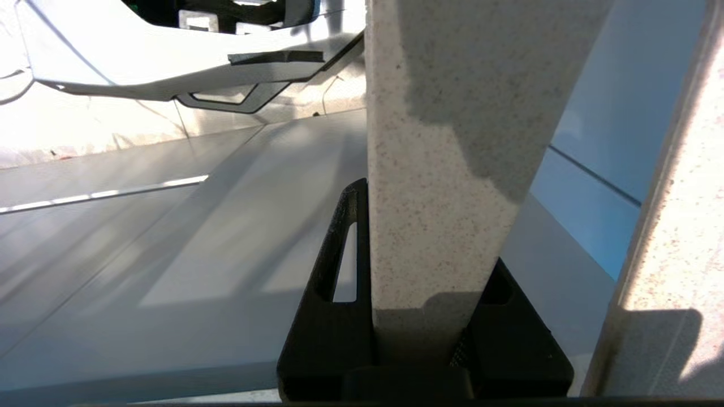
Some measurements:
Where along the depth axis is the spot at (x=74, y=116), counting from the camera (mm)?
849 mm
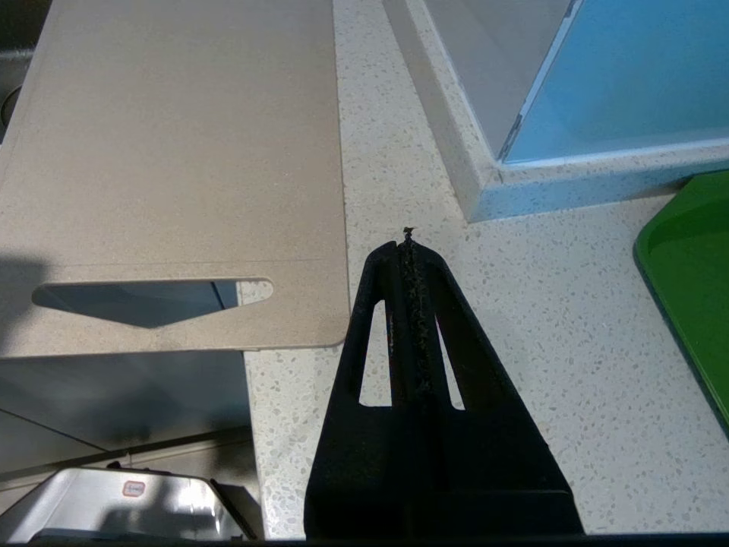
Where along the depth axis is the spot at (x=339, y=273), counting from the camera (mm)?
334 mm
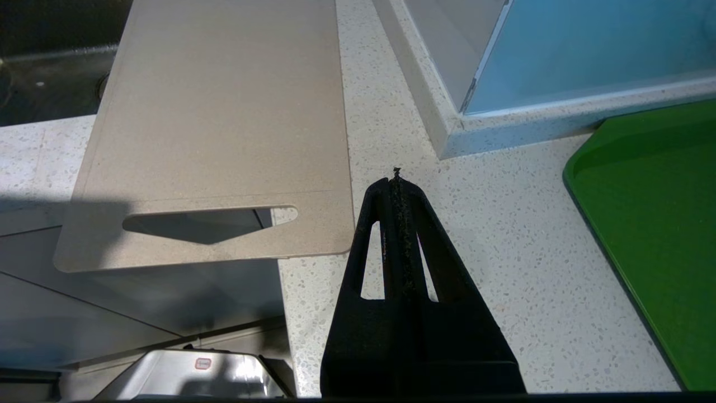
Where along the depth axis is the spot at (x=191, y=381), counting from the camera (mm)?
826 mm
